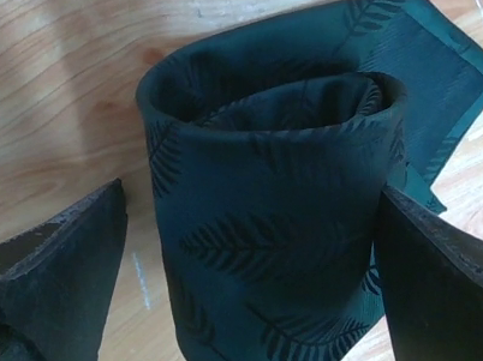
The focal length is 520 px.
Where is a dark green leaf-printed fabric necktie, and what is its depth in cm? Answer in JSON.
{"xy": [312, 107], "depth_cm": 14.5}
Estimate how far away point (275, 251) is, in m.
0.118
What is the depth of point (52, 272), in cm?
9.2
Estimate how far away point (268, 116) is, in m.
0.141
